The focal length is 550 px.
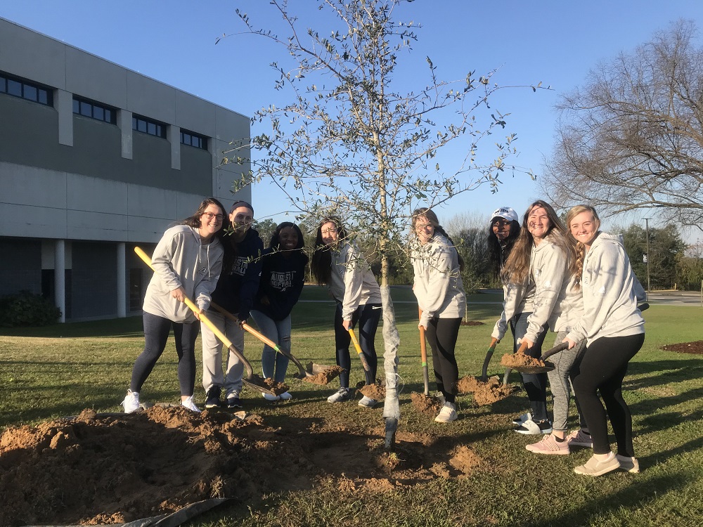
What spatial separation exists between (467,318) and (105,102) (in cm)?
2032

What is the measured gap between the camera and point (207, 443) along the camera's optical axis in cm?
388

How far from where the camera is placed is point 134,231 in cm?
2792

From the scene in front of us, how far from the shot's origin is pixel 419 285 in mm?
5426

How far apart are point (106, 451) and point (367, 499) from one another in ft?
5.81

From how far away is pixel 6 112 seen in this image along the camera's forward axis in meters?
21.8

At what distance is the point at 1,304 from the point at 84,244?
16.5ft

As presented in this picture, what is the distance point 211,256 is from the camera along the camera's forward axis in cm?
548

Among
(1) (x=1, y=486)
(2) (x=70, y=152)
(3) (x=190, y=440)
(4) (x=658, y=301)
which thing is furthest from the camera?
(4) (x=658, y=301)

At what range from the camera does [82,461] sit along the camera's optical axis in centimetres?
345

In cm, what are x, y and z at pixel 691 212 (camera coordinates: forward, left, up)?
(1189, -735, 110)

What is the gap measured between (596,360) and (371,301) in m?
2.73

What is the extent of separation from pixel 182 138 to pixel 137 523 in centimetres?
3016

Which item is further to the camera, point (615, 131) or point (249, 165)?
point (615, 131)

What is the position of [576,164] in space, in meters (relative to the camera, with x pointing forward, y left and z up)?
(12.12, -4.97, 2.18)

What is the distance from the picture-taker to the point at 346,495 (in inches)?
133

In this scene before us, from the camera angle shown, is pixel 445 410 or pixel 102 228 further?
pixel 102 228

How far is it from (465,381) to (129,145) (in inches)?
1015

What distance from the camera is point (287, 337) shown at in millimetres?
6402

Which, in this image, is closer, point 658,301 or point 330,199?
point 330,199

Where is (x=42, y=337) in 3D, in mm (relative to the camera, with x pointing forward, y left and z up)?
(16594, 9329, -2239)

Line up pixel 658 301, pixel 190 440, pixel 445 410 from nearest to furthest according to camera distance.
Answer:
pixel 190 440
pixel 445 410
pixel 658 301

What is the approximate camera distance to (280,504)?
3.22 metres
